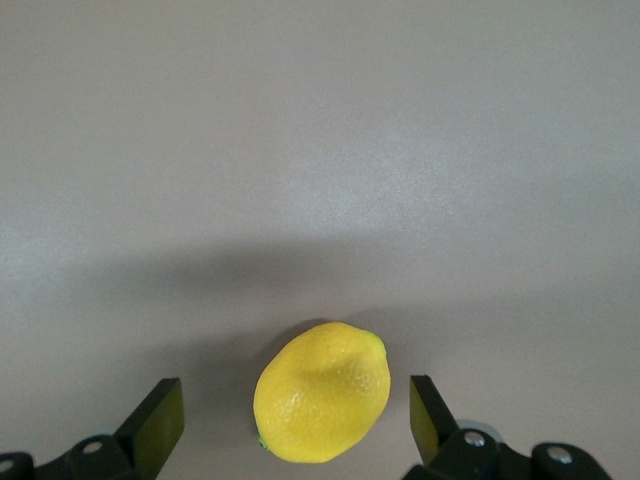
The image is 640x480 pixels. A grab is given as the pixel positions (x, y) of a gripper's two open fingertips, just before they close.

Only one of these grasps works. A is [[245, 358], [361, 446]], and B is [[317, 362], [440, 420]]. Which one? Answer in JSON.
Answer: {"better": "A", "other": "finger_hits_object"}

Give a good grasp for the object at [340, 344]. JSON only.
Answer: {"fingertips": [[245, 391], [399, 378]]}

